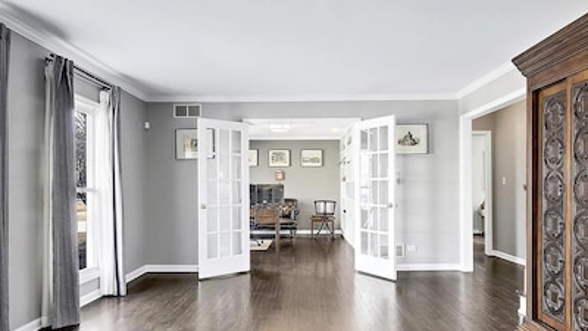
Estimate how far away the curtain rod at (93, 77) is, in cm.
451.8
